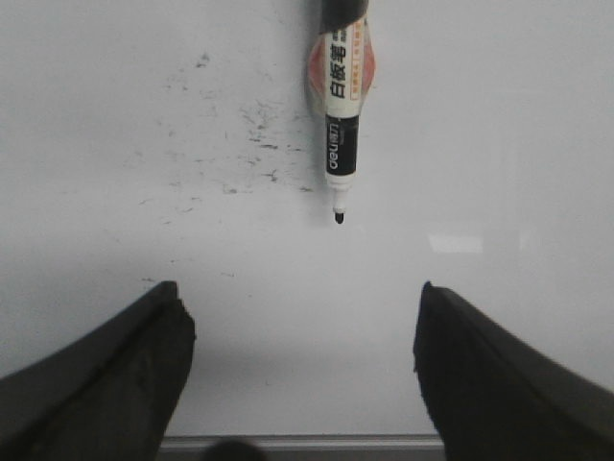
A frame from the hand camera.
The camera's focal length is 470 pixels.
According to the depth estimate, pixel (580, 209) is 25.7 cm from the camera.
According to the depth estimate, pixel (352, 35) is 18.6 cm from the camera.
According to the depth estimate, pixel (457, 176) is 24.6 cm from the camera.
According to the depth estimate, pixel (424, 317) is 10.9 cm from the camera.
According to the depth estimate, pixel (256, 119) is 23.0 cm from the camera.
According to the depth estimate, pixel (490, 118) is 23.0 cm from the camera.
